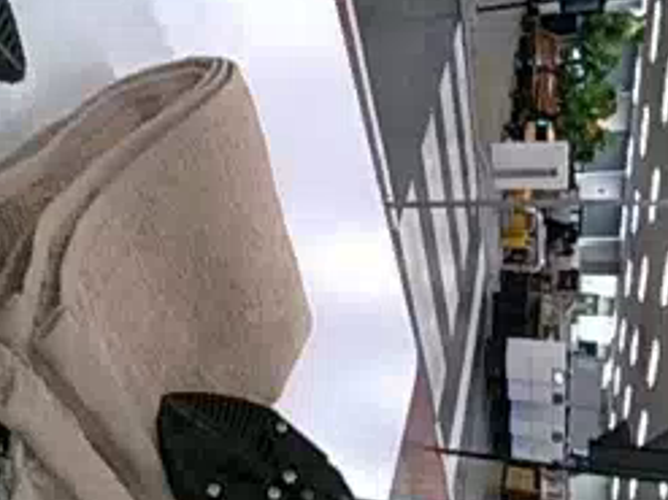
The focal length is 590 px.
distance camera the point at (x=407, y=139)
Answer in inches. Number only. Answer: 168.0
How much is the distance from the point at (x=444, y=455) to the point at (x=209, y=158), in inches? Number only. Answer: 218.4
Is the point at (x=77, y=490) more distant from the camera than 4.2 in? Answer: Yes.
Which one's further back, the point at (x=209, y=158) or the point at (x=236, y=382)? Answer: point at (x=236, y=382)
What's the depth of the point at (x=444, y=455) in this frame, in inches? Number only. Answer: 212.1
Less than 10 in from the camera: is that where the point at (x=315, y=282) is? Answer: No.
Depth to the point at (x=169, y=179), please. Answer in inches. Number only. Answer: 9.6
